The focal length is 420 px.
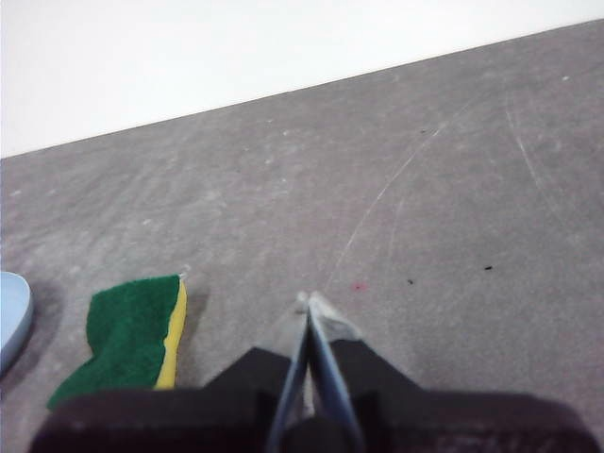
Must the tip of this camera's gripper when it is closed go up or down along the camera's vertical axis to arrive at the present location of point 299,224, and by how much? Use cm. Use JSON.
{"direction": "up", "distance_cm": 2.7}

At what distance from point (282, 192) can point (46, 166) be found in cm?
49.6

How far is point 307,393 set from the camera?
154mm

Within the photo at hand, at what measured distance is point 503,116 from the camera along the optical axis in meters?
0.47

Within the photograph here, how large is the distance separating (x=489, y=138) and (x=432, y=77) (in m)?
0.23

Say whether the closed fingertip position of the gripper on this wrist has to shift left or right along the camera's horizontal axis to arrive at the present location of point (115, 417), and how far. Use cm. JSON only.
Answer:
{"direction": "left", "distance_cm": 2.4}

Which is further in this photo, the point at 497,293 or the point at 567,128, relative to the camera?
the point at 567,128

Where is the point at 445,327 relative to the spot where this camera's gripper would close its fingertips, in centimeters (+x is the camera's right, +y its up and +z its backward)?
(8.3, -3.7, -12.7)

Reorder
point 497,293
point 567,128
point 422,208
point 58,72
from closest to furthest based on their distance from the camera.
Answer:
point 497,293 → point 422,208 → point 567,128 → point 58,72

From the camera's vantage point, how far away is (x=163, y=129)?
73.6 centimetres

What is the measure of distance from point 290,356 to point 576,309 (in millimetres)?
226

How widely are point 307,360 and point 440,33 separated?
0.71 meters

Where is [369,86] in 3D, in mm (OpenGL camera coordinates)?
(94, 219, -671)

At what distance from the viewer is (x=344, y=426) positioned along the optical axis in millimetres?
79

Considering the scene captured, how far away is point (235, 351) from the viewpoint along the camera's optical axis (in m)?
0.29

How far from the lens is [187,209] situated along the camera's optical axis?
46.8 centimetres

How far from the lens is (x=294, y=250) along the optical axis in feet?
1.18

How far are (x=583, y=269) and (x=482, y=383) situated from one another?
4.32 inches

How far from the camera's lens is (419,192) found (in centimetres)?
38.9

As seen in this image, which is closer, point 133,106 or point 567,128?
point 567,128

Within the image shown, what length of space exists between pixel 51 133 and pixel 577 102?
2.759 feet

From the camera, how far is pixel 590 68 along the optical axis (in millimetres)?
523

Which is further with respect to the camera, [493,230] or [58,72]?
[58,72]

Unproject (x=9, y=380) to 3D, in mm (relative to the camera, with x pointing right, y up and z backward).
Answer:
(-220, -114, -312)

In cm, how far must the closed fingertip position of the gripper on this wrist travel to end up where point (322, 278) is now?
19.2

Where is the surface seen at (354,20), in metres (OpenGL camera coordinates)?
(0.072, 0.331, -0.690)

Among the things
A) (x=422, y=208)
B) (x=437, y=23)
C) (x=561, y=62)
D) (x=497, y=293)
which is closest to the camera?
(x=497, y=293)
